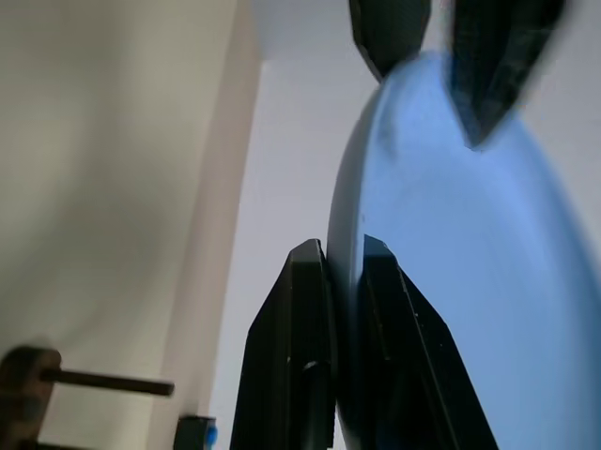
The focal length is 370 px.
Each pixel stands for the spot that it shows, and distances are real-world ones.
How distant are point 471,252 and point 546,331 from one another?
0.07m

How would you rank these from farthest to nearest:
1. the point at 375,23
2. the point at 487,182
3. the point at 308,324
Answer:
the point at 487,182 → the point at 375,23 → the point at 308,324

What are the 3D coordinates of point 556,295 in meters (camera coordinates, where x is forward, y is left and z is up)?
(0.190, -0.135, -0.036)

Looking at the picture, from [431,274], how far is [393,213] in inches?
1.15

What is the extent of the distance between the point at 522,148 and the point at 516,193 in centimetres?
2.4

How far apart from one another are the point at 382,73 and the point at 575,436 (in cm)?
17.1

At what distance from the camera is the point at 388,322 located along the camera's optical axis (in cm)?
6.5

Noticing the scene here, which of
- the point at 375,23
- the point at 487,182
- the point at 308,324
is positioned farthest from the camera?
the point at 487,182

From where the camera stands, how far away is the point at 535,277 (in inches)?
7.44

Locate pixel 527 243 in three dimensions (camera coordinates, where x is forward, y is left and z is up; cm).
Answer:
(19.1, -12.1, -0.9)

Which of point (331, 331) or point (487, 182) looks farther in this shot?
point (487, 182)

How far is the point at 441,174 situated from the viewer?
0.15 m

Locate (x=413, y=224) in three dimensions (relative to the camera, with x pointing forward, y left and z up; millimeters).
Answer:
(132, -42, 0)

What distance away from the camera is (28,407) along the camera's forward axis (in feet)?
0.70

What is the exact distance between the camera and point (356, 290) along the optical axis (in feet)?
0.23

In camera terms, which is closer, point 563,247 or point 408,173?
point 408,173

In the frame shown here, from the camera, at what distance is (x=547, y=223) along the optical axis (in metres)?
0.20

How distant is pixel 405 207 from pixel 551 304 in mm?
119

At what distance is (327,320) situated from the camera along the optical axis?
6.5 centimetres

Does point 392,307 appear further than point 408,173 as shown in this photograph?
No

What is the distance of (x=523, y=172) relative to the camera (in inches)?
7.63

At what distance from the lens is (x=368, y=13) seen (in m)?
0.10

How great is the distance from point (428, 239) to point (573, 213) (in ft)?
0.38
